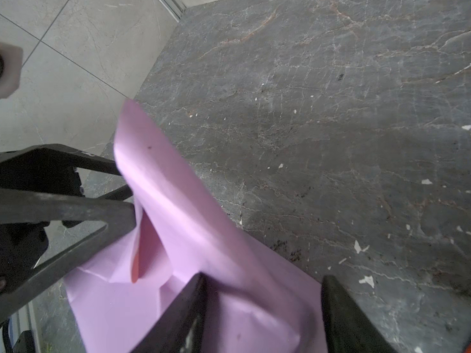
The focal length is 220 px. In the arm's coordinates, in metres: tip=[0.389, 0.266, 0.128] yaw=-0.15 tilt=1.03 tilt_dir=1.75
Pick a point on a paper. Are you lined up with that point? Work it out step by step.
Paper: at (185, 239)
Where the gripper would land if it went straight down: (263, 283)
Offset right in the picture: about -0.010 m
Offset up in the picture: about 0.014 m
Picture right, in the arm's axes = (cos(yaw), sin(yaw)) = (cos(-0.15), sin(-0.15)) = (0.989, -0.149)
Picture up, in the arm's axes = (-sin(yaw), cos(yaw)) = (0.149, 0.989)
Move = offset right * picture right + offset up * picture up = -0.010 * (0.989, -0.149) + 0.014 * (0.149, 0.989) = (-0.008, 0.015) m
Goal = tip + move = (0.389, 0.266) + (-0.008, 0.015) = (0.381, 0.281) m
Distance to move = sqrt((-0.008)^2 + 0.015^2) = 0.017 m
Lined up (within 0.02 m)? 0.017 < 0.02, so yes
